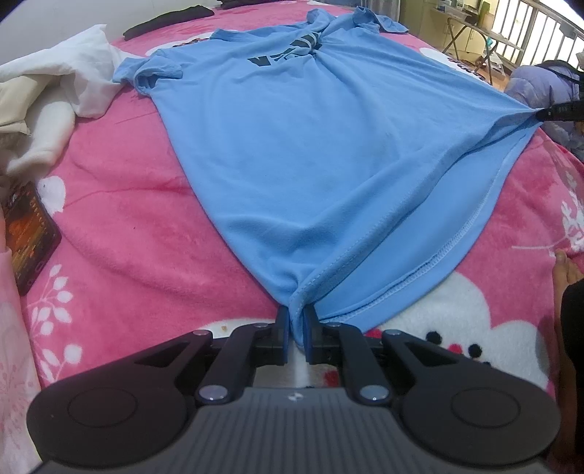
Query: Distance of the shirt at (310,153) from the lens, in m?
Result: Roughly 0.215 m from the viewpoint.
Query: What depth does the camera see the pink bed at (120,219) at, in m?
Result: I'd say 0.186 m.
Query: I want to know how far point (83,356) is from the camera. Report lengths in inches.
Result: Estimated at 5.2 in.
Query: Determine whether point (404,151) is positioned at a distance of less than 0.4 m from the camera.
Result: yep
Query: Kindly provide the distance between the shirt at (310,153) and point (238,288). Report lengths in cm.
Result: Looks like 12.4 cm.
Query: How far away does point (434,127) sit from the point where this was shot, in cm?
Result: Estimated at 23.5 cm.
